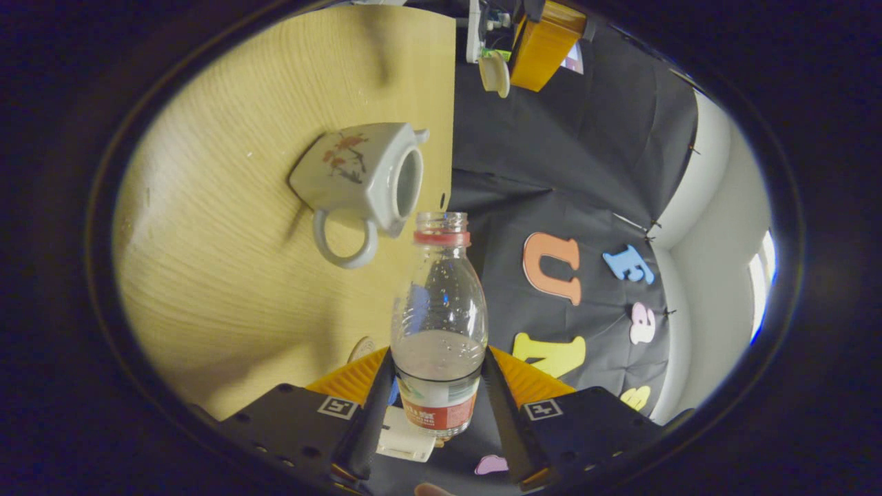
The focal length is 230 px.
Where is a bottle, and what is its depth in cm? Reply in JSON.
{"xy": [439, 312], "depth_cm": 11.0}
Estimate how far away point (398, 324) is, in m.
0.117
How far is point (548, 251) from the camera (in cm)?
79.5
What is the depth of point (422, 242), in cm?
11.2
